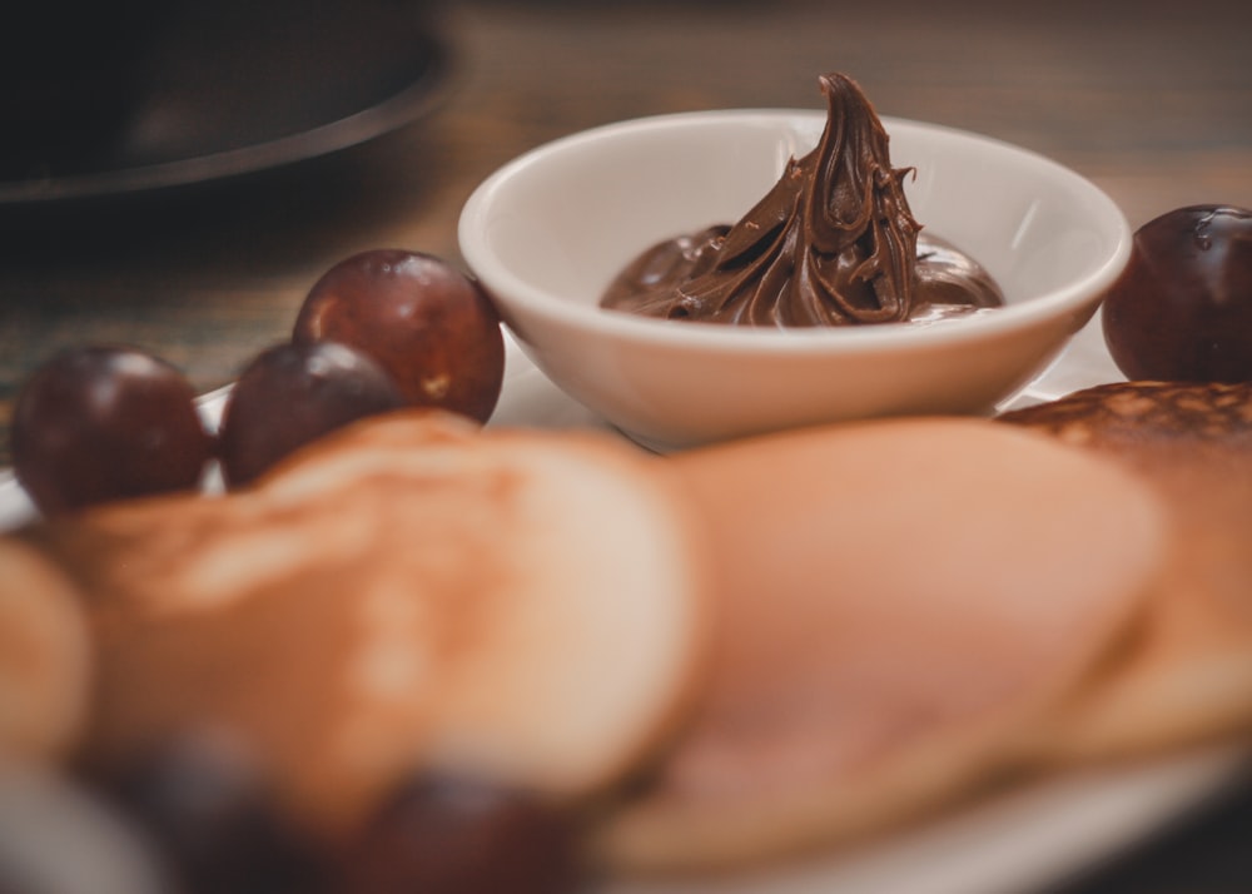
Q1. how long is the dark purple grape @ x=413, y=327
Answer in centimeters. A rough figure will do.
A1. 3

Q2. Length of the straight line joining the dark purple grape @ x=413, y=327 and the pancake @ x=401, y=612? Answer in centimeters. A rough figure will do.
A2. 7

